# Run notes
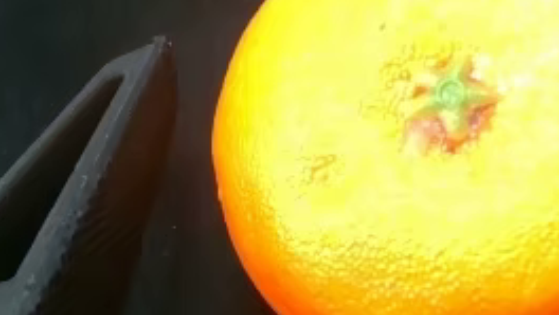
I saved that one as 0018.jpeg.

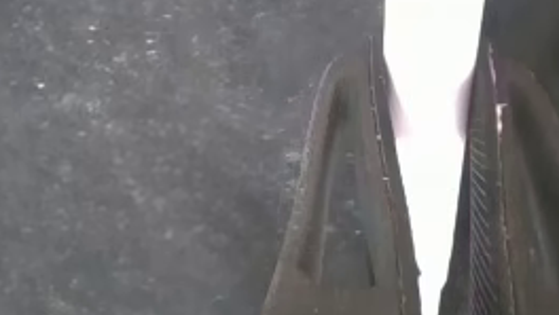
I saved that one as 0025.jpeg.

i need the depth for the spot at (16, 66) ~5.5 inches
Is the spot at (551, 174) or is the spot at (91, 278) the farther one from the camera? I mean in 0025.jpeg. the spot at (91, 278)
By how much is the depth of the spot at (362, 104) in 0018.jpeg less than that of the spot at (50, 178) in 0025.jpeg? 2.9 inches
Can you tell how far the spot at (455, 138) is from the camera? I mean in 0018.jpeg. ~3.1 inches
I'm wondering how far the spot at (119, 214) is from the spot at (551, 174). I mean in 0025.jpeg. ~4.0 inches
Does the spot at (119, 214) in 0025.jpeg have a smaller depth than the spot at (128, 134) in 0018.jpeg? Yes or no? no
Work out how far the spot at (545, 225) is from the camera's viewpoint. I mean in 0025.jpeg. ~3.5 inches
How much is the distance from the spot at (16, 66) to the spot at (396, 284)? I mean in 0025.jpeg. ~3.7 inches
